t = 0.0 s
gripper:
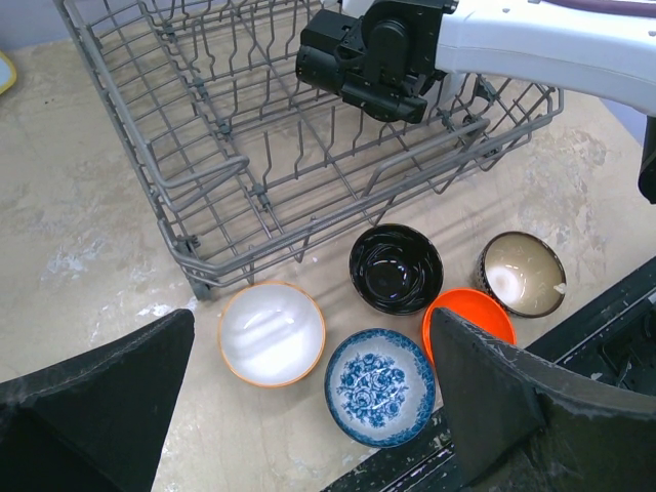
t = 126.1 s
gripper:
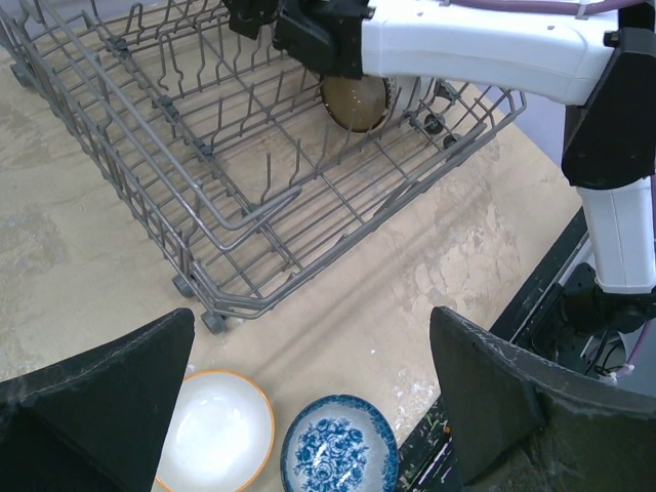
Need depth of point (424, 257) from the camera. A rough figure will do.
about 571 mm
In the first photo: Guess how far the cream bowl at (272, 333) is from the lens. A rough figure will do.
about 460 mm
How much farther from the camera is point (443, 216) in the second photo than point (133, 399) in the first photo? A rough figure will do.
509 mm
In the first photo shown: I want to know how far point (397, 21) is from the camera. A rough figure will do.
about 311 mm
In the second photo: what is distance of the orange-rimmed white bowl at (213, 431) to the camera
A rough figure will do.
about 398 mm
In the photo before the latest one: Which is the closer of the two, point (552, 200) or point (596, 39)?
point (596, 39)
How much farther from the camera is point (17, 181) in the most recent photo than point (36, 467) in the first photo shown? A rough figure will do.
379 mm
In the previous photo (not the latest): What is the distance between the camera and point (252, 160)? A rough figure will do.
about 551 mm
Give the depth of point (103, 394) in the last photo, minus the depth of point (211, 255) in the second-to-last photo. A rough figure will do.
-400 mm
